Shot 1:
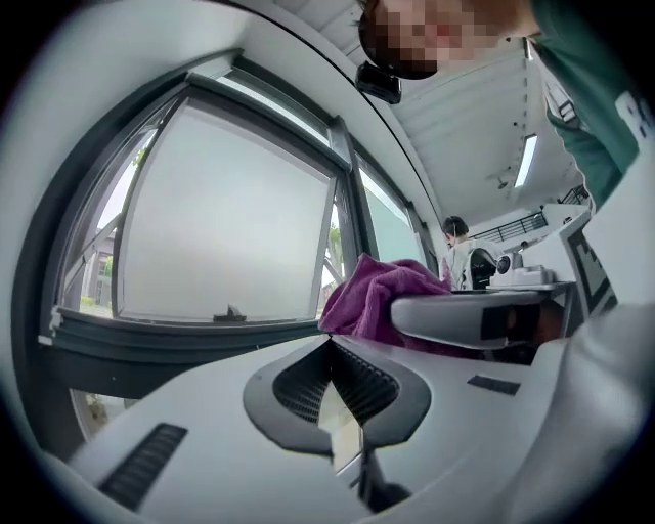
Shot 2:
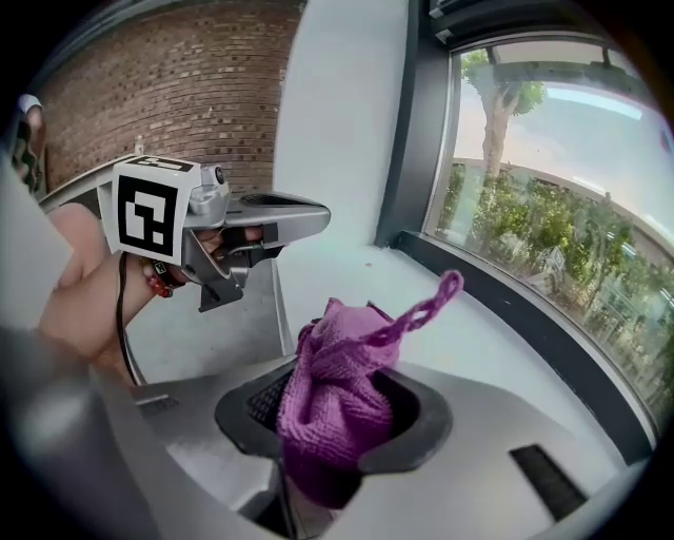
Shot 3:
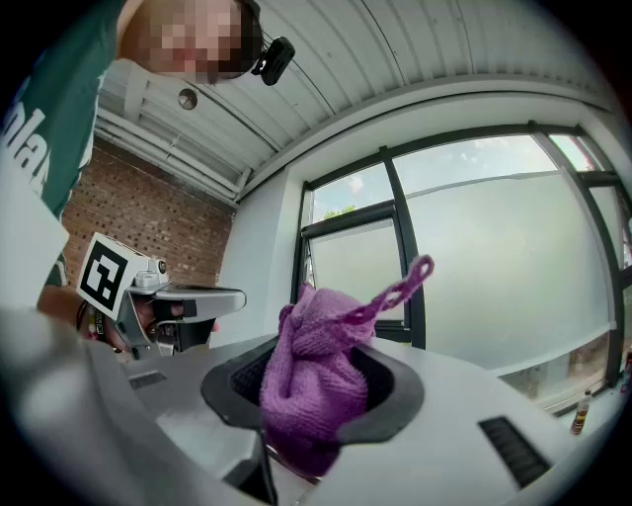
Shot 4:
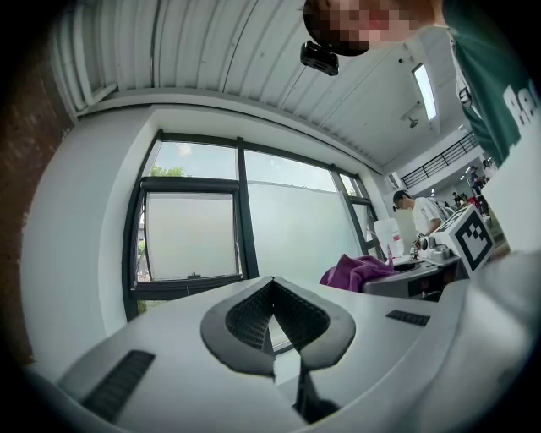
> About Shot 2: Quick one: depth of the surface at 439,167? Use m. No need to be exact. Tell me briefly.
Looks like 0.31 meters.
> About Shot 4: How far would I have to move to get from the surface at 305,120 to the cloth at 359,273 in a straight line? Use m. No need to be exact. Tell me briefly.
Somewhere around 1.87 meters.
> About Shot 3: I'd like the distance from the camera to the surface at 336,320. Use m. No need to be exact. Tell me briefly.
Around 0.08 meters.
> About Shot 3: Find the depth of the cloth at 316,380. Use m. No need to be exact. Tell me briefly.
Close to 0.06 meters.
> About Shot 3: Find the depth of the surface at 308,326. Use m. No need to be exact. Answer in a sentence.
The camera is 0.08 meters from the surface at 308,326.
